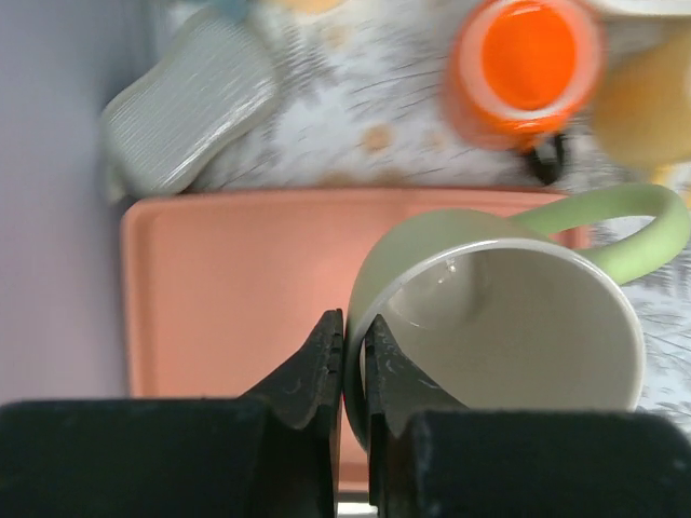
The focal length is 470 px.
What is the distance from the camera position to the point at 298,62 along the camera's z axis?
0.35 m

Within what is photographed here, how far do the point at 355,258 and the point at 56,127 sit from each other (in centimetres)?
22.4

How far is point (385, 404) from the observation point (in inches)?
3.00

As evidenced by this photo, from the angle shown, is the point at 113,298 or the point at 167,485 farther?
the point at 113,298

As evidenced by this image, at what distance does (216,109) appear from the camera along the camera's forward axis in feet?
1.14

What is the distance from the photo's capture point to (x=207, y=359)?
377 mm

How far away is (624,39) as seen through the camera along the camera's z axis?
327 millimetres

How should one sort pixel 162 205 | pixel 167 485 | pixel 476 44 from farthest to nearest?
pixel 162 205, pixel 476 44, pixel 167 485

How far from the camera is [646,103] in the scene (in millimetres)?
272

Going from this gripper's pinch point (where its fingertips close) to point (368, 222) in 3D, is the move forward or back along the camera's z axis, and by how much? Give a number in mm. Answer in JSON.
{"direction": "forward", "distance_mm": 202}

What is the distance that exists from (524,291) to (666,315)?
264mm

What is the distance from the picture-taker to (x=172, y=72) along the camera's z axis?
0.35 meters

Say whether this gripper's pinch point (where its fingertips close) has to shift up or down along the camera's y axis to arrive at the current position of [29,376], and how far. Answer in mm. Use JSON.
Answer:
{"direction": "down", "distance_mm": 52}

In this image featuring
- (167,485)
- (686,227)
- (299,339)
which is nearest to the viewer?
(167,485)

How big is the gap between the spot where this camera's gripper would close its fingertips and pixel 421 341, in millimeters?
46

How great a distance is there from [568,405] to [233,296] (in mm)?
278

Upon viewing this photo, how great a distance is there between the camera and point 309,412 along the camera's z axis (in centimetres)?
7.1

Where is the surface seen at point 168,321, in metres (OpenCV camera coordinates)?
(-0.142, 0.050, 0.376)

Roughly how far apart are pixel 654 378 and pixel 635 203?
0.943ft

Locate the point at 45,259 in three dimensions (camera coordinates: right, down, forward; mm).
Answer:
(-194, 0, 304)

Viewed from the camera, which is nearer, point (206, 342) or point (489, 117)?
point (489, 117)

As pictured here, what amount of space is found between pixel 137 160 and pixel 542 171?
302 millimetres

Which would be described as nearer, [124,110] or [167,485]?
[167,485]

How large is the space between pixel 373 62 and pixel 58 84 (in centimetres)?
22.0

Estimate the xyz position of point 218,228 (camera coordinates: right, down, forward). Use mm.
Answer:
(-98, -24, 365)

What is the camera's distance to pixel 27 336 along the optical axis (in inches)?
11.26

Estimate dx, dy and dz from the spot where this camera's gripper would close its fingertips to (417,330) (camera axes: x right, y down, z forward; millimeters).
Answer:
(26, 9, 38)
